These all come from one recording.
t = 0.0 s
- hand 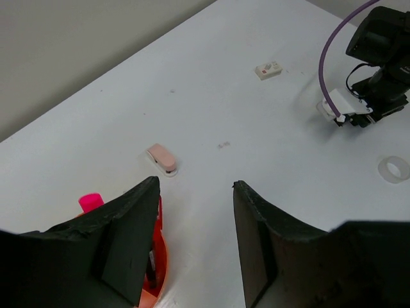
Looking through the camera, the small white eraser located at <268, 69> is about 57.9 cm away.
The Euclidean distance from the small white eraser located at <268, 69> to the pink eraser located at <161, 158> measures 33.6 cm.
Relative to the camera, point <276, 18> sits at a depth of 68.9 cm.
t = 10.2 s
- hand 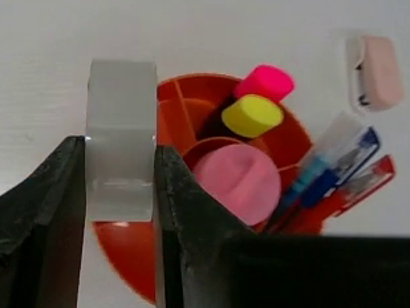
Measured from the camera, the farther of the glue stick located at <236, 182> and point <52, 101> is point <52, 101>.
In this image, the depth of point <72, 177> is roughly 11.9 cm.
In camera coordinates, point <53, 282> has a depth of 10.0 cm.
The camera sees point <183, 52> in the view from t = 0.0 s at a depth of 60.4 cm.
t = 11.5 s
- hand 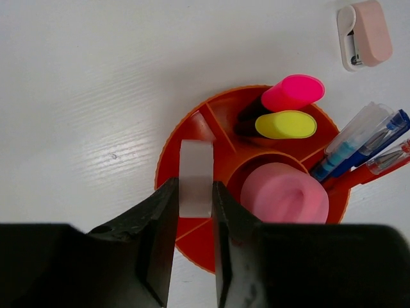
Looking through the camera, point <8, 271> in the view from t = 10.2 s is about 6.6 cm away.
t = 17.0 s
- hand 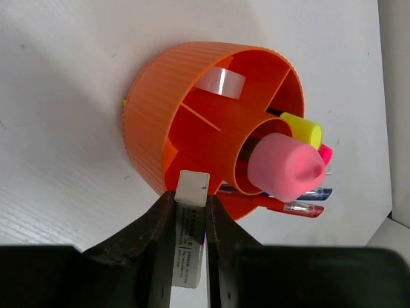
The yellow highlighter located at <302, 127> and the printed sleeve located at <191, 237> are 12.9 cm apart.
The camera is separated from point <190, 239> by 13.6 cm.
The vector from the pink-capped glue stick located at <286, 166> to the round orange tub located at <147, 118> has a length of 9.9 cm.
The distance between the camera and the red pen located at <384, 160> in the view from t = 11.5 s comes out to 16.6 cm.
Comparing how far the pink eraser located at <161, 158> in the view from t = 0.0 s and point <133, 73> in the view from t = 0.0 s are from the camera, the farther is point <133, 73> in the view from t = 0.0 s.
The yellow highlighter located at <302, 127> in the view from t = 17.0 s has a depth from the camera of 21.9 cm.
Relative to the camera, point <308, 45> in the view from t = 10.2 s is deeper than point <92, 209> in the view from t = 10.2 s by 29.9 cm.
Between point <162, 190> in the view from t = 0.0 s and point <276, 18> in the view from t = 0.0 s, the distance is 57.4 cm.
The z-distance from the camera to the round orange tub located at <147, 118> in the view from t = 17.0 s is 20.4 cm.
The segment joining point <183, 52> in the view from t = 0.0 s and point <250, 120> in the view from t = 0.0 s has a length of 24.2 cm.
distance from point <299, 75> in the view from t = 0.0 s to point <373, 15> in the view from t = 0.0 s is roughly 24.3 cm
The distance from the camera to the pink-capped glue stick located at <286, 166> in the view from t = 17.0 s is 17.9 cm.
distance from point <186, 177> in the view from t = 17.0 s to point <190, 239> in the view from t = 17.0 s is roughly 3.0 cm
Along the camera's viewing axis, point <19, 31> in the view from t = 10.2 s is 39.6 cm out.
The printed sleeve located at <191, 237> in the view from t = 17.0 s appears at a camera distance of 13.6 cm.
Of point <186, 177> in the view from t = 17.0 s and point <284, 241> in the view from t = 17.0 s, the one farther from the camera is point <284, 241> in the view from t = 17.0 s.
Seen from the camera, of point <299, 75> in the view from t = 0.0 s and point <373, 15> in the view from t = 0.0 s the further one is point <299, 75> in the view from t = 0.0 s.
